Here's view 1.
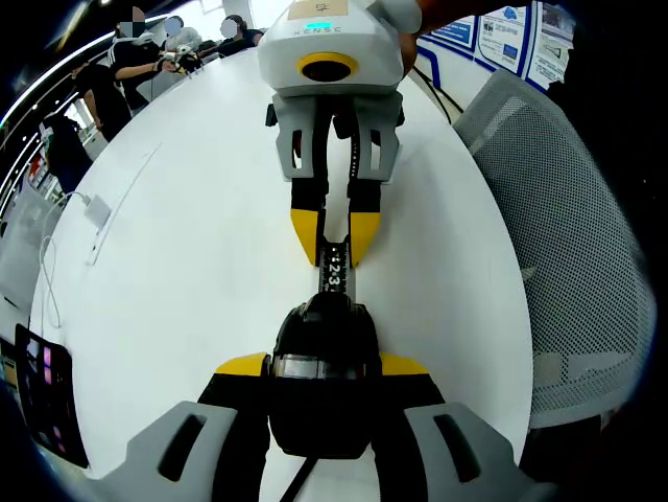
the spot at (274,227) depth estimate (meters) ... 0.21
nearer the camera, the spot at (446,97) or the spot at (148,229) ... spot at (148,229)
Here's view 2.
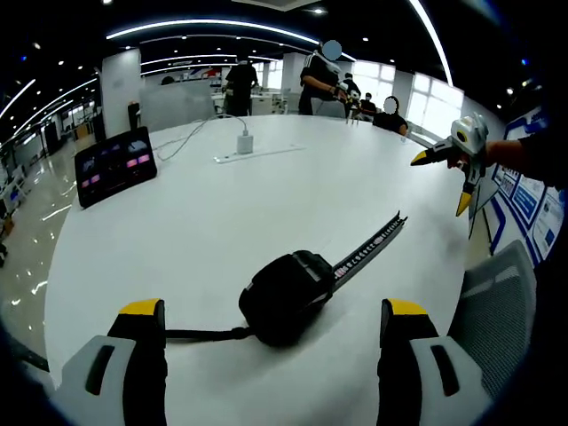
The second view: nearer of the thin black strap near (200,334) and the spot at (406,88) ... thin black strap near (200,334)
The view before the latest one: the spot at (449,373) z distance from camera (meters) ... 0.14
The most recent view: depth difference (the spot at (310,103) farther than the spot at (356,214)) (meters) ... 0.99
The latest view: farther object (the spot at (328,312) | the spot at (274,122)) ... spot at (274,122)
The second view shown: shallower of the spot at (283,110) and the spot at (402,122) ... spot at (402,122)
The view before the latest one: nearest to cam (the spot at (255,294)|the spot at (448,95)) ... spot at (255,294)
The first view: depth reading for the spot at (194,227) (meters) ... 0.22
